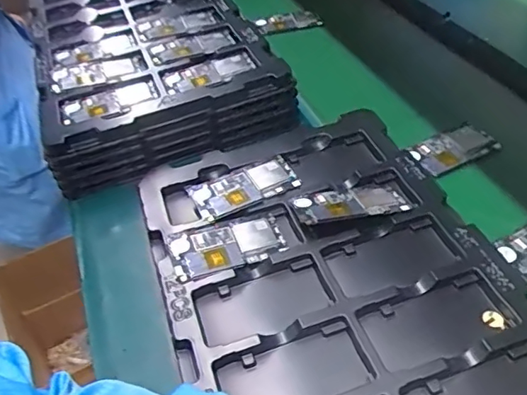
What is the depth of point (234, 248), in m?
0.565
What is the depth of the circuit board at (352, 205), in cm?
59.6
